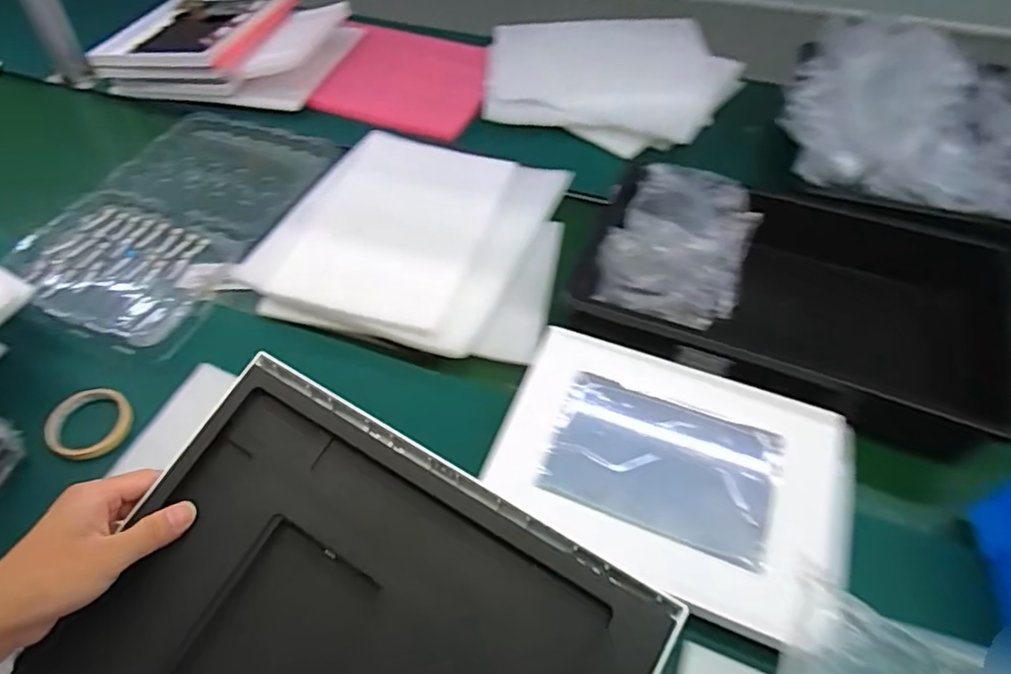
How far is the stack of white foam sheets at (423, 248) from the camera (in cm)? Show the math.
Edge pixels: (244, 259), (544, 324)
Physical size: about 40.9 cm
Size in the image = sqrt((544 - 244)^2 + (324 - 259)^2) = 307 px
Focal length: about 620 px
Distance from the camera = focal length * physical size / size in the image = 620 * 40.9 / 307 = 82.6 cm
